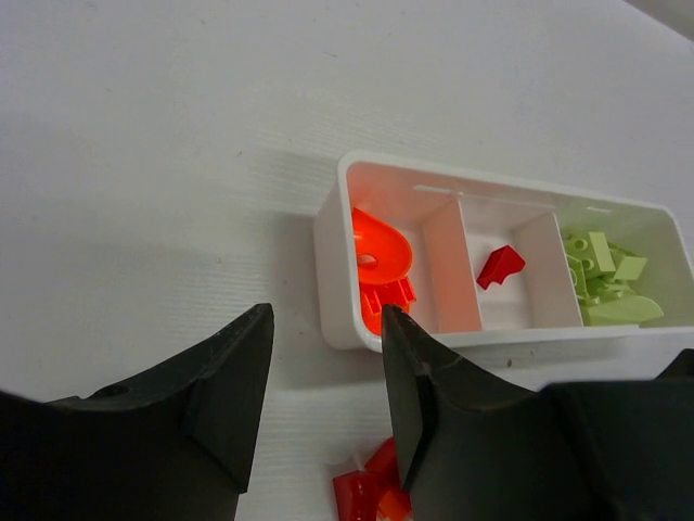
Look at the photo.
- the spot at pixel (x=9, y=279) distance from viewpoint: 18.3cm
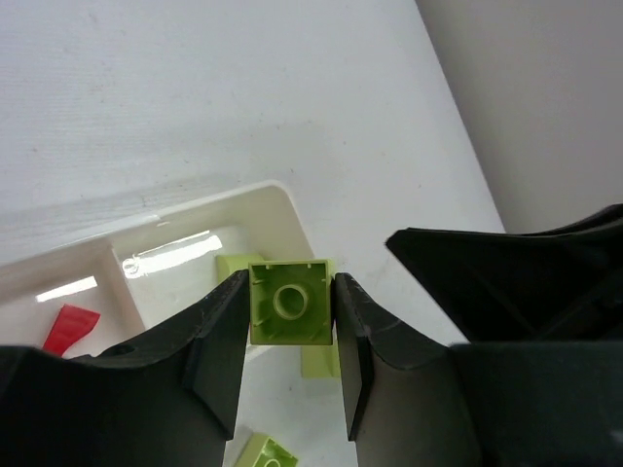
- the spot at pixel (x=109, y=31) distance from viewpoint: 28.0cm
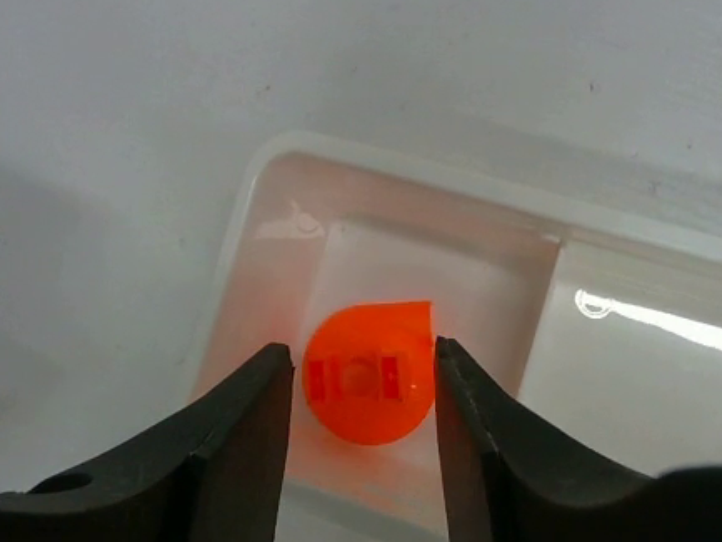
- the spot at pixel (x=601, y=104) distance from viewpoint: 22.8cm
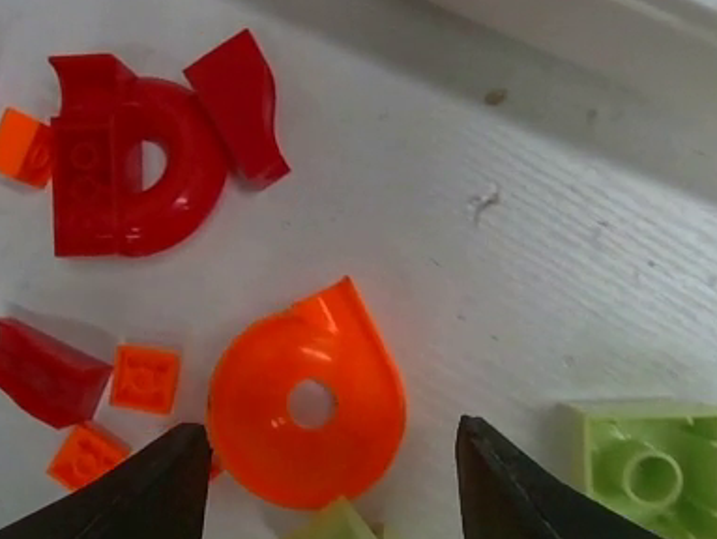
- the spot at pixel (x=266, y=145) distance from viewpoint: 18.3cm
